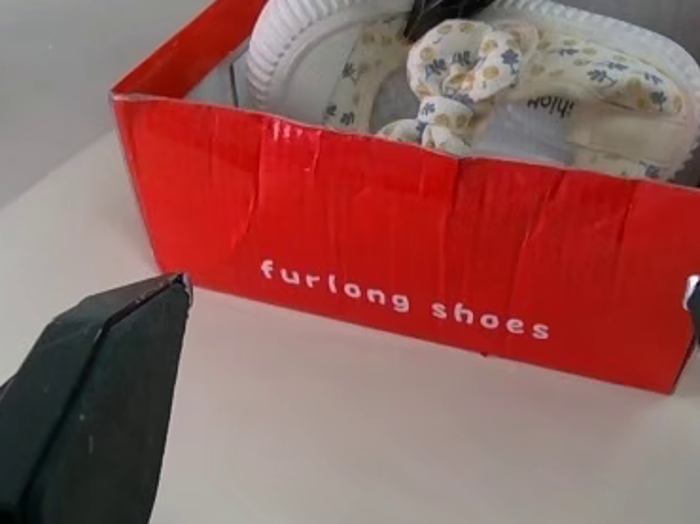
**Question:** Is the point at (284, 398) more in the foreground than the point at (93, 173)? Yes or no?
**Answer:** yes

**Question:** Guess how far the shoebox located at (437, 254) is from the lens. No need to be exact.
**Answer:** 23 cm

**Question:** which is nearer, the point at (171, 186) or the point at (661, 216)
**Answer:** the point at (661, 216)

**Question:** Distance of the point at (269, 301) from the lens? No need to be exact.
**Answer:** 26 cm

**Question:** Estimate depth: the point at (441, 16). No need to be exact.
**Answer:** 27 cm

